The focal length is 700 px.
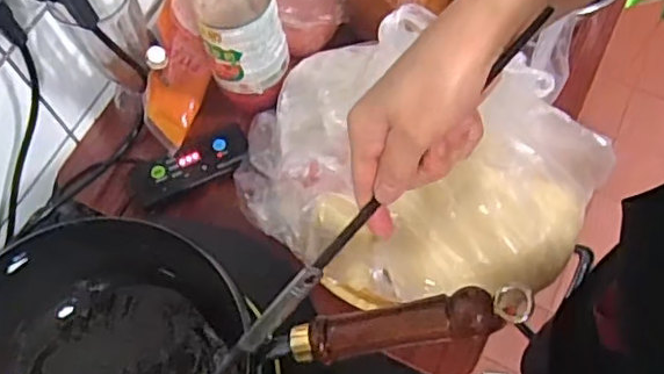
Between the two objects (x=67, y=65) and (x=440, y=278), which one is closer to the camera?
(x=440, y=278)

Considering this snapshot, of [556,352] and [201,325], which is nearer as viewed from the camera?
[201,325]

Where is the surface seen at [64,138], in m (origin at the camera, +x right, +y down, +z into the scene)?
(-0.297, -0.054, 0.781)

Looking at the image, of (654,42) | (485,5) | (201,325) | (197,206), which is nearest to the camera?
(485,5)

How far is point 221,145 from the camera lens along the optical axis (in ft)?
2.541

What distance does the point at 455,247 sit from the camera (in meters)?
0.636

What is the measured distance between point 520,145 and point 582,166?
80 mm

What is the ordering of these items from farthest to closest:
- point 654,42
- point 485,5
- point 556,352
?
point 654,42, point 556,352, point 485,5

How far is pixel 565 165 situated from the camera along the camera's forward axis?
0.652m

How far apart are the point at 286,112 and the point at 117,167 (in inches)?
8.07

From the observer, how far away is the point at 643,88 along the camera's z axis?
62.67 inches

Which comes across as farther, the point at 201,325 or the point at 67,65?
the point at 67,65

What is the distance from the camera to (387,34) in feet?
2.113

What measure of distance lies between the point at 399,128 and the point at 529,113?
0.936ft

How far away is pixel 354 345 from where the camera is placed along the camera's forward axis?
0.496 metres

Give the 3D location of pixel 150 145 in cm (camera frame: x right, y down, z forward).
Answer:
(-20.4, -4.6, 78.7)

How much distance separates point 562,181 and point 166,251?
1.192 feet

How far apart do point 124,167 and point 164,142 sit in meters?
0.062

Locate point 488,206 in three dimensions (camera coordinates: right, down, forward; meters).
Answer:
(0.140, 0.017, 0.623)

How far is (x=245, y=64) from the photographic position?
71.6cm

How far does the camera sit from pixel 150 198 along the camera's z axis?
0.764 metres

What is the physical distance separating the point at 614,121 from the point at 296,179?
3.732 ft

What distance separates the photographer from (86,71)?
753mm
